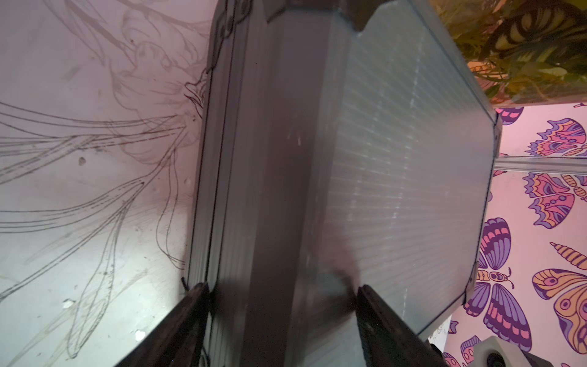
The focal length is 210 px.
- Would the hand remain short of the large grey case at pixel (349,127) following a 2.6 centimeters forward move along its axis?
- no
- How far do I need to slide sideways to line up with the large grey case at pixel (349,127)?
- right: 0.9 inches
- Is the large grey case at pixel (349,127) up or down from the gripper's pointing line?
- up
